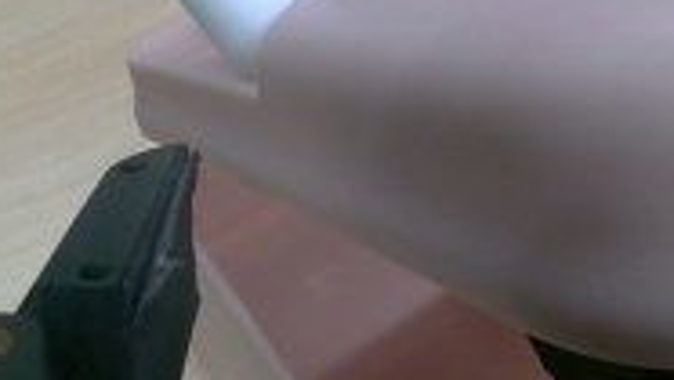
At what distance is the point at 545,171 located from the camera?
2.92 inches

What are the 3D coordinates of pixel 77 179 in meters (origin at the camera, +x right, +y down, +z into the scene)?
(-0.104, -0.004, 0.309)

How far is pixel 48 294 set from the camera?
2.94 inches

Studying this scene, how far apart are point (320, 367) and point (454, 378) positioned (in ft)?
0.174

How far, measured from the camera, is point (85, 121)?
1.045 ft

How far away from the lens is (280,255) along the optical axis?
31.6 cm

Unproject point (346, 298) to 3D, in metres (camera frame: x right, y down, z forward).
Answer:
(0.003, 0.043, 0.314)

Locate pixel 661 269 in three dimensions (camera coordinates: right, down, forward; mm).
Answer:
(28, 7, 71)

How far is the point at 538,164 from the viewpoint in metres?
0.075

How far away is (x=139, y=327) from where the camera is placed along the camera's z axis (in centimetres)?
7.7

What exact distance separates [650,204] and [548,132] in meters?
0.011

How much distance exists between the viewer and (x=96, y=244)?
0.083 metres

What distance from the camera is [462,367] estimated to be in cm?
31.5

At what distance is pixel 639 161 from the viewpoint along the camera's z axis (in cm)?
6.9
